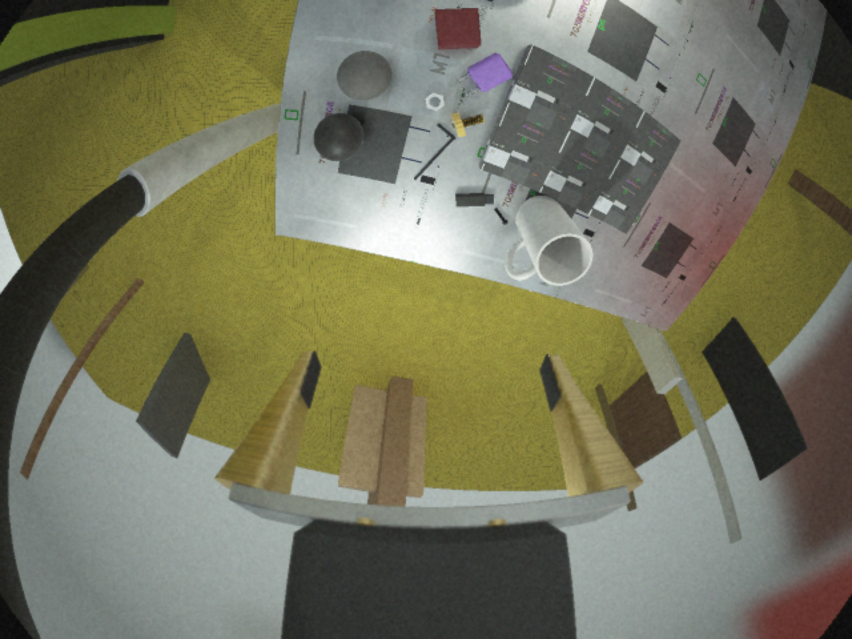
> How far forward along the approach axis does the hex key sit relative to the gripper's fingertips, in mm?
approximately 301 millimetres
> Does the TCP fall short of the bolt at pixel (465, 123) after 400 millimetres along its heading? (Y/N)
N
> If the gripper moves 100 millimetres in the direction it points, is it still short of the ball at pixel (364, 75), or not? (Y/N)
Y
